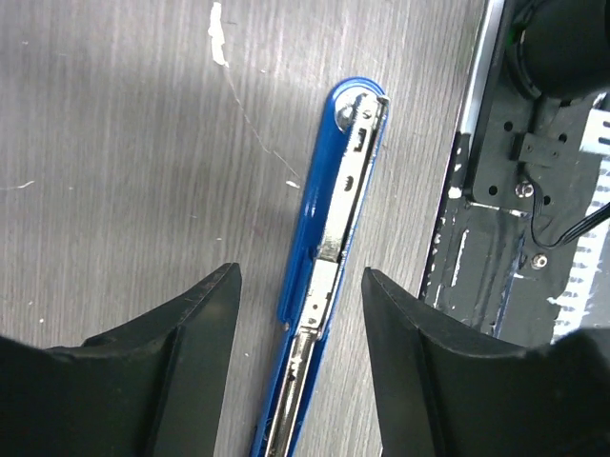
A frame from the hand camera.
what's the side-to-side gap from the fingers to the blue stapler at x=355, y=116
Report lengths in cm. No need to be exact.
3 cm to the right
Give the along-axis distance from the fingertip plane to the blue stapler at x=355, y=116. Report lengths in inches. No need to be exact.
3 in
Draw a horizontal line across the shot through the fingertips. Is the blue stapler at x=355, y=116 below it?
no
